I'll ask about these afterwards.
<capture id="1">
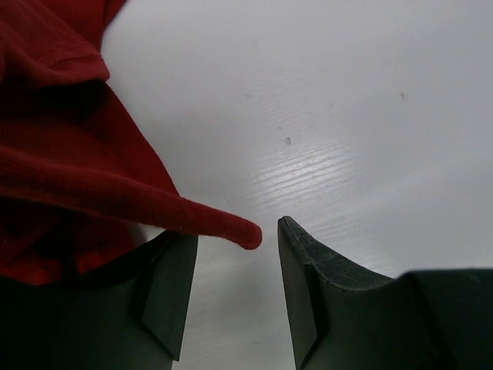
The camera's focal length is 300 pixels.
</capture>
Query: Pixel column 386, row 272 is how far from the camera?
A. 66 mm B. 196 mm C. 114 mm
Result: B
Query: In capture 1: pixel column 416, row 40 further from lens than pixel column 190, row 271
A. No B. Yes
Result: B
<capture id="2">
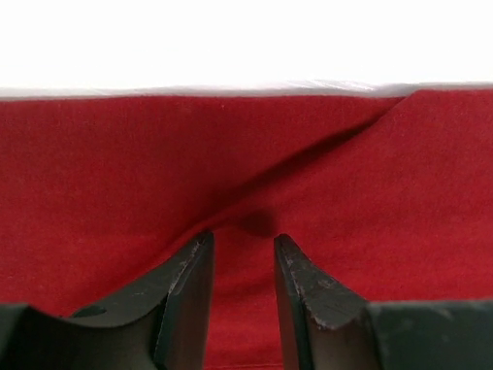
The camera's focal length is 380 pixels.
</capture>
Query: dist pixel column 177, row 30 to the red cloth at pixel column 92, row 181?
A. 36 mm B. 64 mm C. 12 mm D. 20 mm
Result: B
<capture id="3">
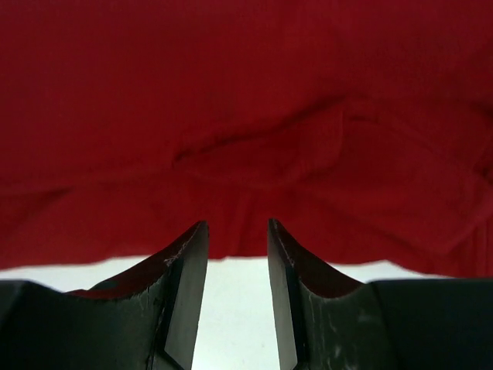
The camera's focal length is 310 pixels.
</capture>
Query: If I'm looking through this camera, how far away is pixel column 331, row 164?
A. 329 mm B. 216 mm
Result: B
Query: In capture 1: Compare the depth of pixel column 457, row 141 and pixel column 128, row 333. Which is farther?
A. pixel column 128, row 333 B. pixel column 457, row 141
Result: B
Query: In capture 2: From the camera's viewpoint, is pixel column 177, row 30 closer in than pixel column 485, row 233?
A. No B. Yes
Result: B
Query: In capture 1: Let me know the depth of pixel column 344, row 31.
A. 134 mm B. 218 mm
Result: B
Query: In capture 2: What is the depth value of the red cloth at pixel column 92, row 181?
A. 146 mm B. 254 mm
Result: A
